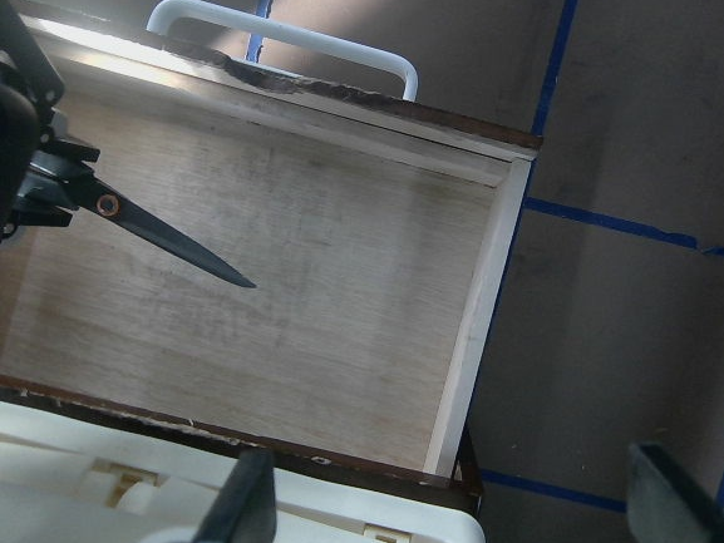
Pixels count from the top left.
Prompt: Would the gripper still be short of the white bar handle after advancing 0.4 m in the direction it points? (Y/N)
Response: N

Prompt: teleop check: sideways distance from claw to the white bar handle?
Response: Left by 0.149 m

